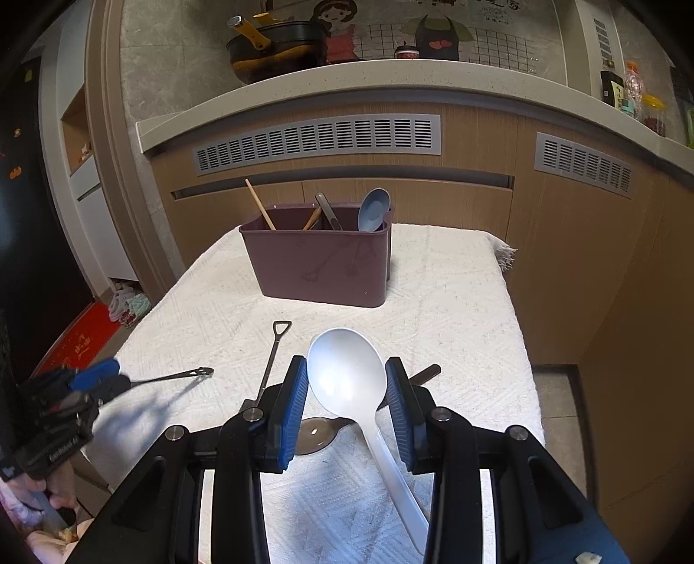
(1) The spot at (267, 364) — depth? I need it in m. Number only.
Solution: 0.277
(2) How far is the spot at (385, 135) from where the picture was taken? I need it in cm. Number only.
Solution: 43.3
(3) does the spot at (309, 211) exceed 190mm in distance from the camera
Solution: yes
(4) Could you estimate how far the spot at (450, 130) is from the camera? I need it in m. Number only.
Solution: 0.393
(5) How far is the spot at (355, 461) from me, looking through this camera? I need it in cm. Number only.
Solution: 18.6
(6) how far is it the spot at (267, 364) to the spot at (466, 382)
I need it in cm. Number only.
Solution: 20.8
